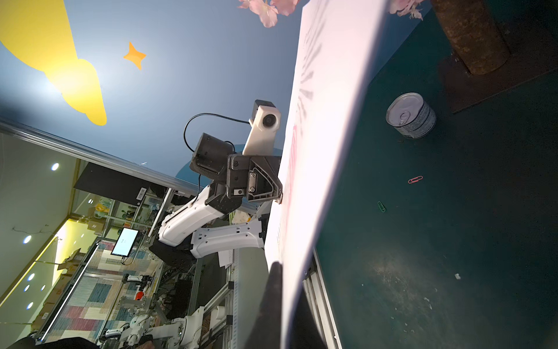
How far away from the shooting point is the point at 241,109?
2.263ft

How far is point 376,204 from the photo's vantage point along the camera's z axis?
0.468 meters

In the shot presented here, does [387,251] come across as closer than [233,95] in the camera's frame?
Yes

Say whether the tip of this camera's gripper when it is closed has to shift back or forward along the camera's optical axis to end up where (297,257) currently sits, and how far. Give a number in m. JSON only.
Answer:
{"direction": "back", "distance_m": 0.022}

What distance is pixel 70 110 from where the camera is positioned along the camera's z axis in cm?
61.4

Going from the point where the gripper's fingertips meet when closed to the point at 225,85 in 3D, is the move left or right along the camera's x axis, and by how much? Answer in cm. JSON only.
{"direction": "left", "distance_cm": 17.5}

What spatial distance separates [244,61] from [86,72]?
17.82 inches

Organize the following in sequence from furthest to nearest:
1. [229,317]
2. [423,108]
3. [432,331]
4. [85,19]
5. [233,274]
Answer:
[233,274]
[229,317]
[85,19]
[423,108]
[432,331]

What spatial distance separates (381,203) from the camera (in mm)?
456

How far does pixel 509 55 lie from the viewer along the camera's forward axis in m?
0.356

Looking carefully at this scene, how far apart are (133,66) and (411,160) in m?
0.780

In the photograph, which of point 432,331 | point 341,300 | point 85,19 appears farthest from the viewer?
point 85,19

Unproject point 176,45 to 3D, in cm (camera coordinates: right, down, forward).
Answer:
(-29.4, -31.0, 55.8)

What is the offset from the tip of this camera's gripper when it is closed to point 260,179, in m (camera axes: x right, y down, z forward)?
(-0.029, -0.027, 0.202)

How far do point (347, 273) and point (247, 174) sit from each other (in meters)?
0.349

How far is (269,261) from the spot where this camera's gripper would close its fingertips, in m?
0.087

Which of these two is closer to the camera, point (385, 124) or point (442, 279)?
point (442, 279)

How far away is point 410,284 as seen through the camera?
35.4 cm

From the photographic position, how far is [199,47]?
0.566 metres

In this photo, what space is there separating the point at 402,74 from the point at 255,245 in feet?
1.996

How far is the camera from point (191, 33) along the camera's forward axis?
0.545 metres

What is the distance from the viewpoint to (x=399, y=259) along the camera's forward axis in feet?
1.262

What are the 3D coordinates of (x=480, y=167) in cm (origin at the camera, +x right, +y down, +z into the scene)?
(34.3, 0.9, 33.4)

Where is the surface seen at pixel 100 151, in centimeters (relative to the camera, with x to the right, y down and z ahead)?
(-64.4, -3.8, 70.4)

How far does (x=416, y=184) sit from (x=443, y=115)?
0.149 metres

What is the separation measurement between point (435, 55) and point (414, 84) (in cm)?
7.4

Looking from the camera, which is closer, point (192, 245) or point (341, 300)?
point (341, 300)
